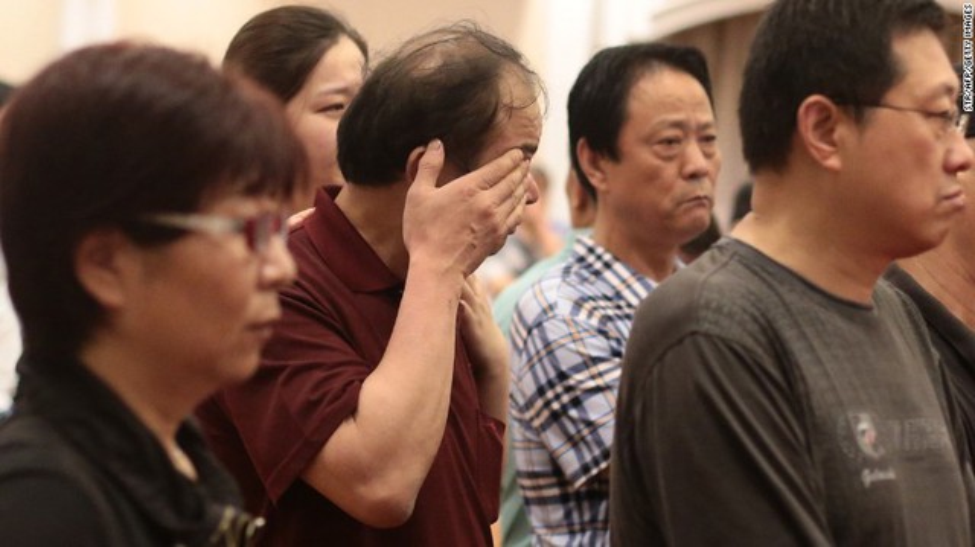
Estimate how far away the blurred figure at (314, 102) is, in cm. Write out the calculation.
Endpoints: (253, 16), (341, 182)
Real size ≈ 31.1 cm
Size in pixels = √((341 - 253)² + (182 - 16)²) = 188 px
Focal length ≈ 3200 px
Depth = focal length · real size / size in pixels = 3200 · 31.1 / 188 = 529.4 cm
